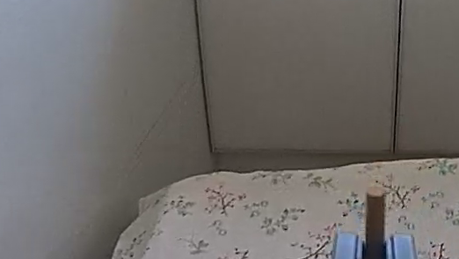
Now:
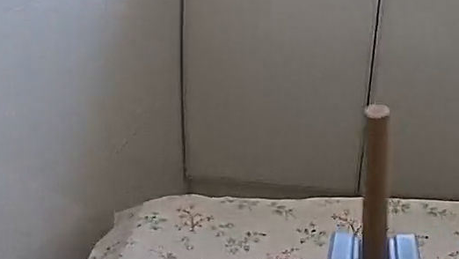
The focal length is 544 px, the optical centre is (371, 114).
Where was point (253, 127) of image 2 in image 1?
[279, 92]
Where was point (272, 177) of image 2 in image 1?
[302, 143]
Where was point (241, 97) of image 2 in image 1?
[264, 62]
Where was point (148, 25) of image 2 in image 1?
out of view
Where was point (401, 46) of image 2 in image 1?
out of view
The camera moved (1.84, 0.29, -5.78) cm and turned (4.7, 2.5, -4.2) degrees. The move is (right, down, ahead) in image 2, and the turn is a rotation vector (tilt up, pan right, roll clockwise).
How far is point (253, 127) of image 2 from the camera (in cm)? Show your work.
Match in image 1: (279, 92)
Lens distortion: small
With the camera's turn undone = (279, 92) rotated by (-4.7, -2.5, 4.2) degrees = (255, 129)
Parallax in x = 255 - 253 = 2 px, too small to triangulate
Depth by eye: about 112.5 cm
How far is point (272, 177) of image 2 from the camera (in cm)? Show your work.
Match in image 1: (302, 143)
Lens distortion: small
With the camera's turn undone = (302, 143) rotated by (-4.7, -2.5, 4.2) degrees = (274, 182)
Parallax in y = 182 - 177 = 5 px, too small to triangulate
Depth by eye: about 116.9 cm
